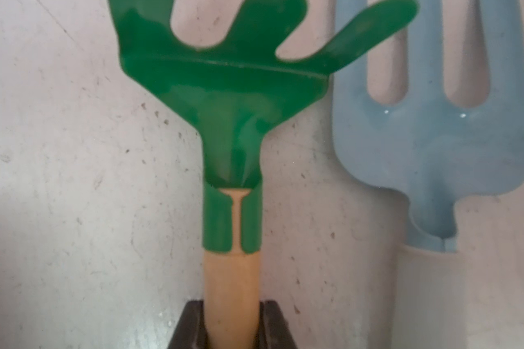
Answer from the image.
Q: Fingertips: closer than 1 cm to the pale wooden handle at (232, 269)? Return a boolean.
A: False
